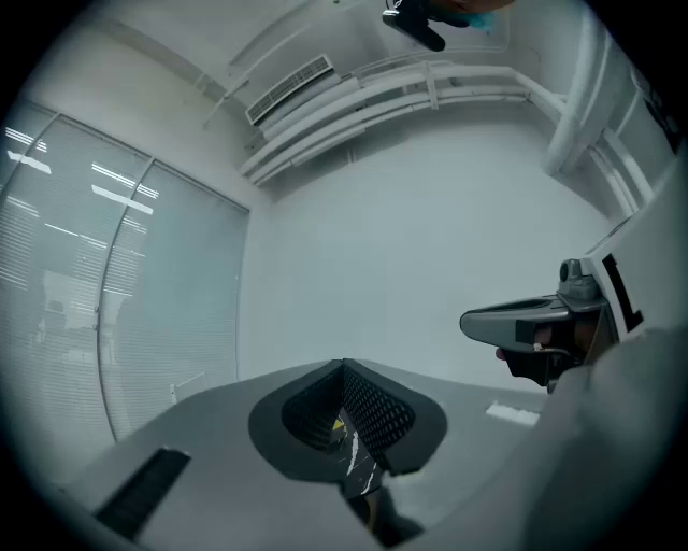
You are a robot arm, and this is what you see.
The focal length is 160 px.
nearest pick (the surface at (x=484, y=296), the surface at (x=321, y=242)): The surface at (x=484, y=296).
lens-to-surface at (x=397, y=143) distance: 131 centimetres.
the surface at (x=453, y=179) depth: 100 centimetres.
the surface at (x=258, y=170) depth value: 157 centimetres.
